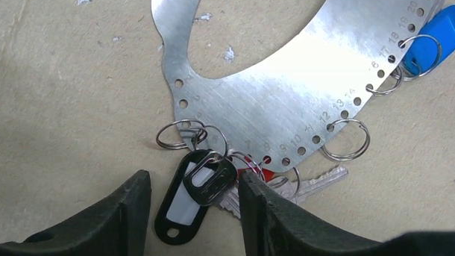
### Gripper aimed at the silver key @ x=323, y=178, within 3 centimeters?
no

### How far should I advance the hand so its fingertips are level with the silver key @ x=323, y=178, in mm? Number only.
10

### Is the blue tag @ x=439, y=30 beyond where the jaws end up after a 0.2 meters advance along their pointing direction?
no

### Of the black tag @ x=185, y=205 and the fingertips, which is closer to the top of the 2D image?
the fingertips

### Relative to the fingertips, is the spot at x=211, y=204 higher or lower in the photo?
lower

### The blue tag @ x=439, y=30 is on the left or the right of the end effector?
right

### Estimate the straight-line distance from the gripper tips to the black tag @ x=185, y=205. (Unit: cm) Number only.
1.5

